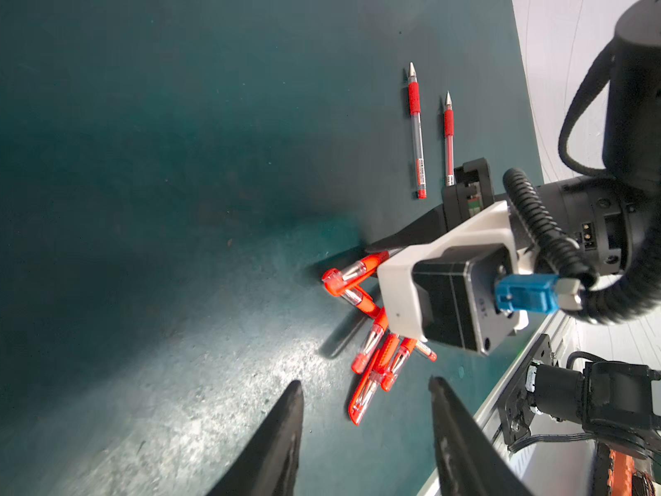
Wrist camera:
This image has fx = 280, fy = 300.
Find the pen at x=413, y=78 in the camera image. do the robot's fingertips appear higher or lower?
The robot's fingertips are lower in the camera image.
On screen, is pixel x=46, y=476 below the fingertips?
Yes.
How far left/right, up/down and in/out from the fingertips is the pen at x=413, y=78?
Move 49 mm to the right, 98 mm up and 268 mm forward.
